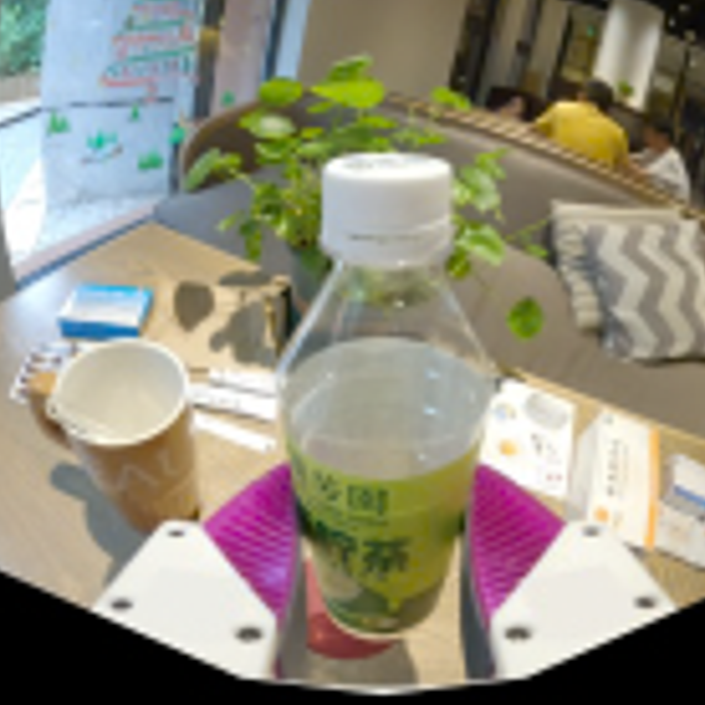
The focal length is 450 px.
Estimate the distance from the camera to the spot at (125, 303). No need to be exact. Around 45 cm
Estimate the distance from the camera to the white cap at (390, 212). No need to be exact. Around 8 cm
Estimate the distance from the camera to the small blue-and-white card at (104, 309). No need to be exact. Around 44 cm
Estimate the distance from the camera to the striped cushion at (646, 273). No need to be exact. Around 95 cm
